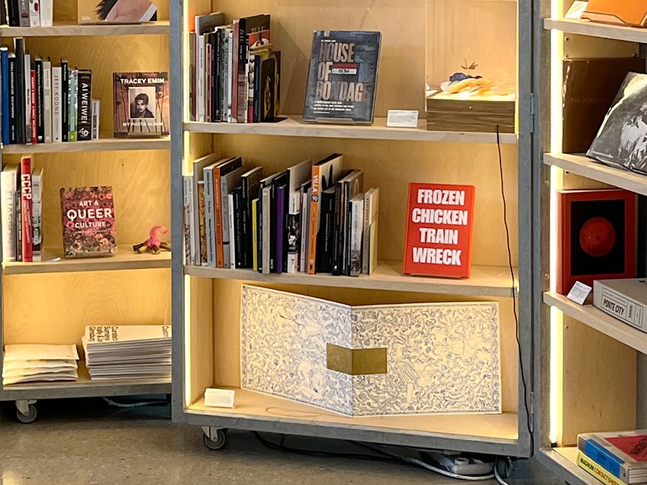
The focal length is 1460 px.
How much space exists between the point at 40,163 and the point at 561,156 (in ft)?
6.65

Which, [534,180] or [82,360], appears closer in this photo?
[534,180]

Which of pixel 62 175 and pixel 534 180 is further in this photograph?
pixel 62 175

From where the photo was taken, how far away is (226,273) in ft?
15.9

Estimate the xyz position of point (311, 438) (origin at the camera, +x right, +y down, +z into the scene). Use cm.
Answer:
(-4, 68, 514)

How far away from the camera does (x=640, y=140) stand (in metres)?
4.14

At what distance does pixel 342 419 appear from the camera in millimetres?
4796

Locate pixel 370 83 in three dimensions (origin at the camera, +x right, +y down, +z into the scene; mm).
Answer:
(150, -510, 4717)

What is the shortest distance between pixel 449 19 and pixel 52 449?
1.96m

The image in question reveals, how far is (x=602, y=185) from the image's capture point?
4526 mm

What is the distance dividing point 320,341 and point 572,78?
120 centimetres

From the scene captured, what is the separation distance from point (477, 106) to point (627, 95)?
46 cm

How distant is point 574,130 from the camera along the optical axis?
4445mm

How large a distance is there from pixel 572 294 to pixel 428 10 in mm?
1010

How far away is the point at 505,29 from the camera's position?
469 cm

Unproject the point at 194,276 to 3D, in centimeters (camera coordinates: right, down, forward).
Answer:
(-43, 12, 492)

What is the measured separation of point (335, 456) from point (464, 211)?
0.93m

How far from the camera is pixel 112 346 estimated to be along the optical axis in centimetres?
523

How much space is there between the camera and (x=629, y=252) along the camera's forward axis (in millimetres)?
4523

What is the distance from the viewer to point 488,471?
4800 mm
